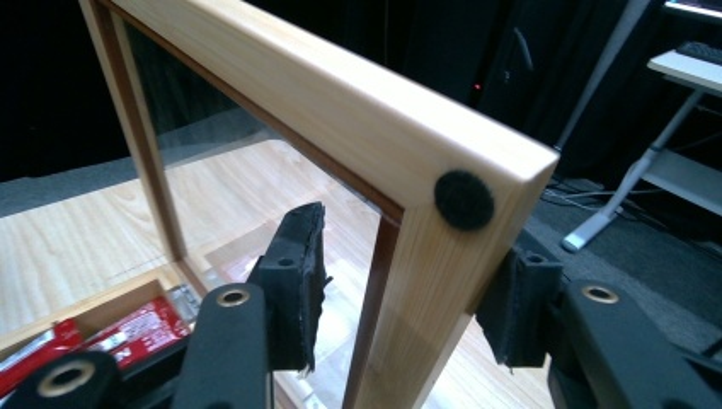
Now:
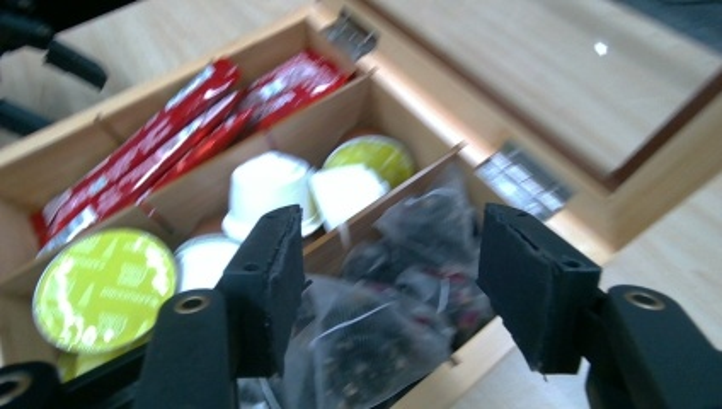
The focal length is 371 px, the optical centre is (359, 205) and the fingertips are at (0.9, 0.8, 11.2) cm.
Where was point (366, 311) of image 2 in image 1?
out of view
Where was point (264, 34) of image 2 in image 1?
[112, 296]
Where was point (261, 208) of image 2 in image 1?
out of view
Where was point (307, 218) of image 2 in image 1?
out of view
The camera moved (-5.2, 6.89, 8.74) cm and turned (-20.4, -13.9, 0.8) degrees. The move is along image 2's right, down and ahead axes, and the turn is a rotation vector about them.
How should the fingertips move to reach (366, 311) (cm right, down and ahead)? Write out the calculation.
Match in image 1: out of view, so can't triangulate
Depth by eye ≈ 15.0 cm
Right of the camera = (x - centre x) * depth / focal length = (366 - 359) * 15.0 / 371 = 0.3 cm
Down from the camera = (y - centre y) * depth / focal length = (311 - 205) * 15.0 / 371 = 4.3 cm
Offset = (right, down, depth) - fingertips = (0.3, 4.3, 15.0) - (0.9, 0.8, 11.2) = (-0.6, 3.5, 3.8) cm
Between the fingers? no
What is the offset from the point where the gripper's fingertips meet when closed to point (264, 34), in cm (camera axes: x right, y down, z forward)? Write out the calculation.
Match in image 1: (112, 296)
Lens distortion: small
With the camera's turn undone = (112, 296) rotated by (20.4, 13.9, -0.8) degrees = (230, 161)
Shift in y = 161 - 34 = 127 px
Pixels from centre = 161 - 205 = -44 px
Depth = (focal length * move down - pixels from centre * move ahead) / shift = (371 * 6.89 - (-44) * 8.74) / 127 = (2556.19 - (-384.56)) / 127 = 2940.75 / 127 = 23.2 cm
Right of the camera = (x - centre x) * depth / focal length = (264 - 359) * 23.2 / 371 = -5.9 cm
Down from the camera = (y - centre y) * depth / focal length = (34 - 205) * 23.2 / 371 = -10.7 cm
Offset = (right, down, depth) - fingertips = (-5.9, -10.7, 23.2) - (0.9, 0.8, 11.2) = (-6.8, -11.5, 12.0) cm
Between the fingers? no
